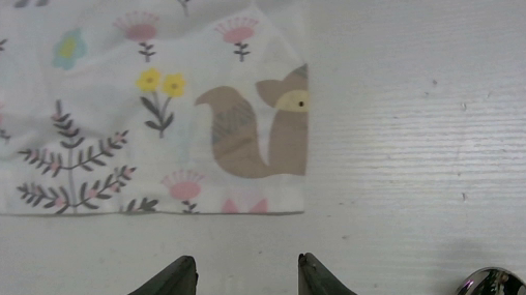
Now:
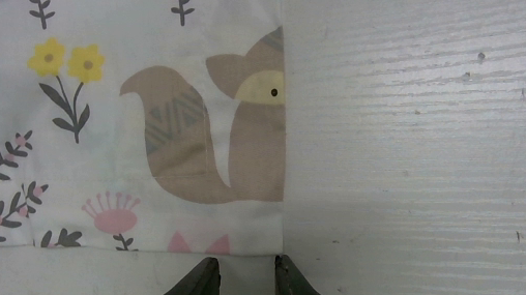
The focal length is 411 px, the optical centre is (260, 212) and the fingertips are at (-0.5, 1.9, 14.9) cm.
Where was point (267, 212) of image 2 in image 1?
[294, 183]
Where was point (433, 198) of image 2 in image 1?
[407, 172]
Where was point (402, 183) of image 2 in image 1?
[386, 163]
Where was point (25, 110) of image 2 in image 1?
[126, 115]
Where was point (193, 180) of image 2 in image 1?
[242, 162]
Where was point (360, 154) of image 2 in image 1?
[358, 144]
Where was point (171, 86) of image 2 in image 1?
[232, 99]
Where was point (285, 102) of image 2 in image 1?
[308, 111]
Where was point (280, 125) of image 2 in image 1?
[304, 125]
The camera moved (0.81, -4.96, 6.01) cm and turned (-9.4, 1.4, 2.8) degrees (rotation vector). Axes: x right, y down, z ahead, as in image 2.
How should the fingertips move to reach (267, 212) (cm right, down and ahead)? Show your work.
Match in image 1: (294, 183)
Lens distortion: small
With the camera's turn undone = (294, 183) rotated by (9.4, -1.4, -2.8) degrees = (281, 113)
Shift in y = 113 - 212 = -99 px
Pixels from centre = 113 - 212 = -99 px
Depth = (focal length * move down - pixels from centre * move ahead) / shift = (411 * (-4.96) - (-99) * 6.01) / (-99) = (-2038.56 - (-594.99)) / (-99) = -1443.57 / (-99) = 14.6 cm
Right of the camera = (x - centre x) * depth / focal length = (267 - 260) * 14.6 / 411 = 0.2 cm
Down from the camera = (y - centre y) * depth / focal length = (212 - 212) * 14.6 / 411 = 0.0 cm
Offset = (right, down, depth) - fingertips = (0.2, 0.0, 14.6) - (-0.5, 1.9, 14.9) = (0.7, -1.9, -0.3) cm
Would closing now pinch that exact spot? maybe
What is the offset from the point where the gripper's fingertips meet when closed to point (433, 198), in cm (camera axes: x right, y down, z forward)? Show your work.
Match in image 1: (407, 172)
Lens distortion: small
With the camera's turn undone = (407, 172) rotated by (9.4, -1.4, -2.8) degrees = (396, 96)
Shift in y = 96 - 198 = -102 px
Pixels from centre = 96 - 212 = -116 px
Depth = (focal length * move down - pixels from centre * move ahead) / shift = (411 * (-4.96) - (-116) * 6.01) / (-102) = (-2038.56 - (-697.16)) / (-102) = -1341.4 / (-102) = 13.2 cm
Right of the camera = (x - centre x) * depth / focal length = (433 - 260) * 13.2 / 411 = 5.6 cm
Down from the camera = (y - centre y) * depth / focal length = (198 - 212) * 13.2 / 411 = -0.4 cm
Offset = (right, down, depth) - fingertips = (5.6, -0.4, 13.2) - (-0.5, 1.9, 14.9) = (6.1, -2.3, -1.7) cm
Would closing now pinch that exact spot? no
